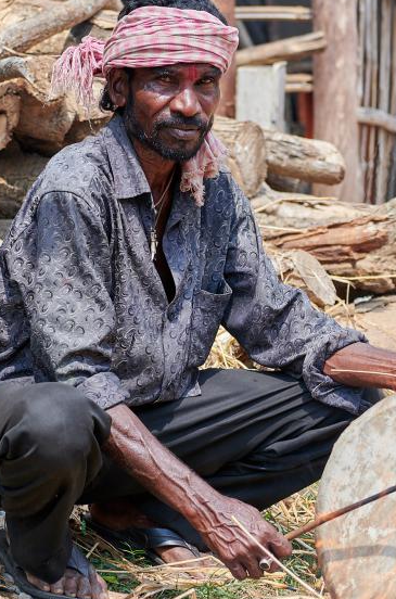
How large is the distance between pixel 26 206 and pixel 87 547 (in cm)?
109

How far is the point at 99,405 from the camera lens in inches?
118

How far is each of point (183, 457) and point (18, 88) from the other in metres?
2.01

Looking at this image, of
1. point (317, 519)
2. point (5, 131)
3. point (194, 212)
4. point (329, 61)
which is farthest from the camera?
point (329, 61)

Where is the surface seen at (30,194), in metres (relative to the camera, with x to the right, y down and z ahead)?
(-0.44, -0.27, 3.24)

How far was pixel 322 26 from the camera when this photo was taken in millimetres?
7838

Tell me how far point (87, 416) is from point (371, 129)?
6189 mm

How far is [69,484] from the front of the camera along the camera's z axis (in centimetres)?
301

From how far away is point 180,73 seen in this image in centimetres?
325

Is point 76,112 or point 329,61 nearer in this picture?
point 76,112

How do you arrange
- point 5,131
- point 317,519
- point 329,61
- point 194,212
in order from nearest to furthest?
point 317,519
point 194,212
point 5,131
point 329,61

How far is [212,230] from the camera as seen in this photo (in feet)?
11.7

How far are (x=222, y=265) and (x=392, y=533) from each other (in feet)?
3.45

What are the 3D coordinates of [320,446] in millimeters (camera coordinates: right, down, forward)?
(369, 442, 3657)

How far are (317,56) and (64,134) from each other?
302cm

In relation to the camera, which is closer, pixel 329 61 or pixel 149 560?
pixel 149 560

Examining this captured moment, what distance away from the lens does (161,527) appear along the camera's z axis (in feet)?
12.1

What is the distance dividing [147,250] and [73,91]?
1.87 feet

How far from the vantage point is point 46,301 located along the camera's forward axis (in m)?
3.09

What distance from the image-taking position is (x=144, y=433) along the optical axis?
300 cm

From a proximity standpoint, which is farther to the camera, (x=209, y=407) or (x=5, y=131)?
(x=5, y=131)

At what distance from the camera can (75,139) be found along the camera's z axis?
5523 mm

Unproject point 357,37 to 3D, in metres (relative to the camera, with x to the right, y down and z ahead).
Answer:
(1.07, -1.76, 8.28)
